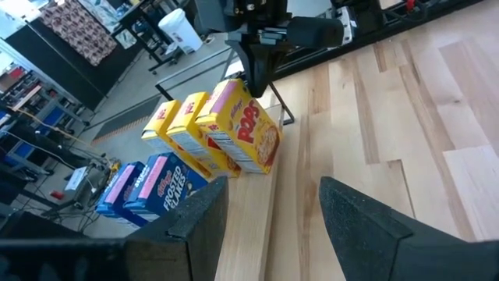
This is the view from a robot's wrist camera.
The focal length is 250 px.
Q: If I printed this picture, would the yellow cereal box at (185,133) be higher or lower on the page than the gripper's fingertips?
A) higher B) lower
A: A) higher
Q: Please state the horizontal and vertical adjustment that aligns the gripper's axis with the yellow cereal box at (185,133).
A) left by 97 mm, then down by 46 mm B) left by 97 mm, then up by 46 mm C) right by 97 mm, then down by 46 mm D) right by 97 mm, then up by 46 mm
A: A) left by 97 mm, then down by 46 mm
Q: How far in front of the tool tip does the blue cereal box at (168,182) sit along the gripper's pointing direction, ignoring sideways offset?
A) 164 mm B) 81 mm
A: A) 164 mm
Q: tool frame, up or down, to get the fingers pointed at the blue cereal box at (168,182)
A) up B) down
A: B) down
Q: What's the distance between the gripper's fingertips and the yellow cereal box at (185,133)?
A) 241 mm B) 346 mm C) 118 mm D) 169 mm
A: A) 241 mm
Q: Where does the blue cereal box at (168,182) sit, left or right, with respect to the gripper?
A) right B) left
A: B) left
